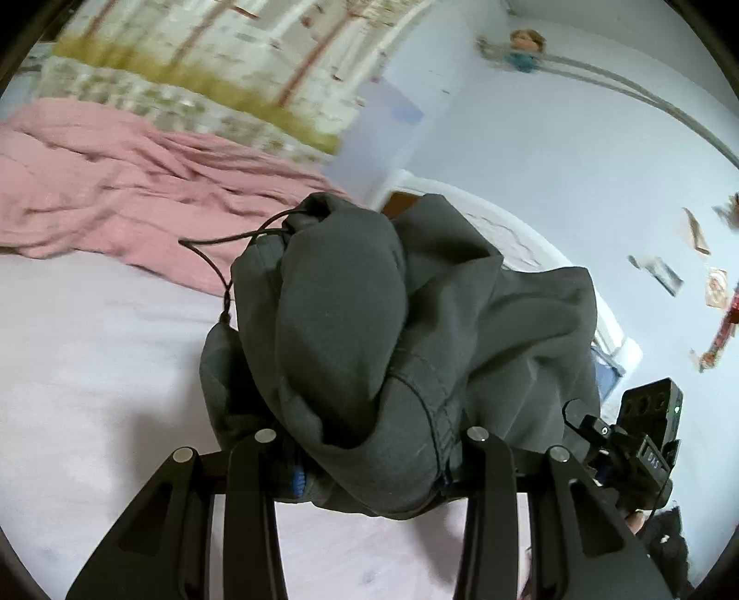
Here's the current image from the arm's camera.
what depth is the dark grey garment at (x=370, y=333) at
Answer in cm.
8.2 cm
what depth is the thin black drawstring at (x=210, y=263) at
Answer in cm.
46.4 cm
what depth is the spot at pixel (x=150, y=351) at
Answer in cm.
31.5 cm
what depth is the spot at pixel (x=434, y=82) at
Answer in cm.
115.1 cm
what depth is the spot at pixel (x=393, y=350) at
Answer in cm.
8.4 cm
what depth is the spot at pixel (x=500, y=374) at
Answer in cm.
11.6 cm
